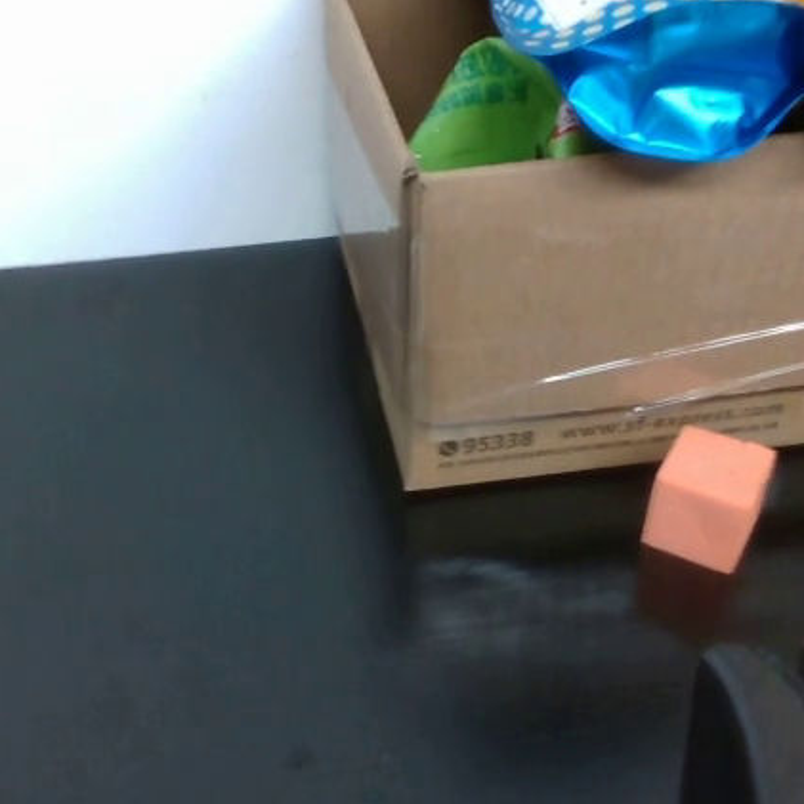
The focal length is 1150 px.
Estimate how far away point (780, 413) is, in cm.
48.8
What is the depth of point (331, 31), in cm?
55.1
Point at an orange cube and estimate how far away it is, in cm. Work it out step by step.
Location: (711, 480)
Edge pixels: (686, 560), (728, 435)
Size in pixels = √((728 - 686)² + (560 - 435)²) = 132 px
Actual size ≈ 5.2 cm
Depth = focal length × actual size / size in pixels = 1150 × 5.2 / 132 = 45.3 cm
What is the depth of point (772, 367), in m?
0.467
